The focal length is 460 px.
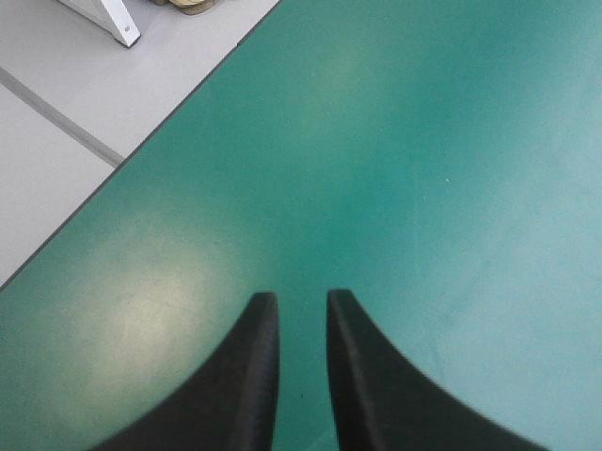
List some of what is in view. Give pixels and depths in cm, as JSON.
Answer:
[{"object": "teal-green cover", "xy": [423, 141], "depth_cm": 26.2}]

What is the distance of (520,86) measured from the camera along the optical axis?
0.891ft

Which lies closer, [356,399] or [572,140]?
[356,399]

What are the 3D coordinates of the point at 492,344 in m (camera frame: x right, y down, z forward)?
(0.093, 0.068, 0.224)

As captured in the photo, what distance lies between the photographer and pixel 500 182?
0.827ft

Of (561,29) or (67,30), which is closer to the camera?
(561,29)

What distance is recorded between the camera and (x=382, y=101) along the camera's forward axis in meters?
0.271

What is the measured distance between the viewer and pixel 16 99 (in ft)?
3.661

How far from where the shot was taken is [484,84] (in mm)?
273

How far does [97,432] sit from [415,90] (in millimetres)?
242

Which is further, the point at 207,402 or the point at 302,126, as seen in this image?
the point at 302,126

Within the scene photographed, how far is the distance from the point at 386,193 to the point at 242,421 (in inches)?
7.79

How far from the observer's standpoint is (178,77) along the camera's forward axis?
1.117 metres

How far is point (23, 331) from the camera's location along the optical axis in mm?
233

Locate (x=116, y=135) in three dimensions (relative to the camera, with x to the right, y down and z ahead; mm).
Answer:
(-413, -152, 1067)

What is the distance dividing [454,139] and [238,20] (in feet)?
3.376

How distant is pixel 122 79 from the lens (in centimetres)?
112.1

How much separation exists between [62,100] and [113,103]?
12.3cm
